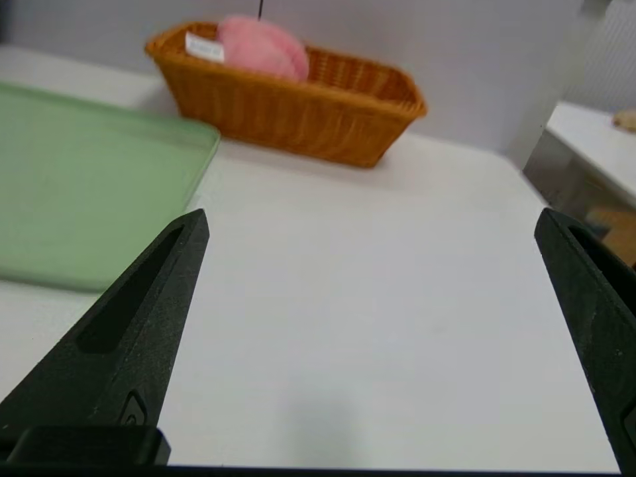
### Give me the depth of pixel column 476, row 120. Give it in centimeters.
63.1 centimeters

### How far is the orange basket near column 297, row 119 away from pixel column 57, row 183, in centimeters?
22.6 centimeters

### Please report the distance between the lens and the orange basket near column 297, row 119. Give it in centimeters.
45.0 centimeters

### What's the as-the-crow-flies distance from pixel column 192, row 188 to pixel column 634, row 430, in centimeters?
35.2 centimeters

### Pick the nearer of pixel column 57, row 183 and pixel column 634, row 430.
Pixel column 634, row 430

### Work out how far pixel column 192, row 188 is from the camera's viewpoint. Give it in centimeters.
37.5 centimeters

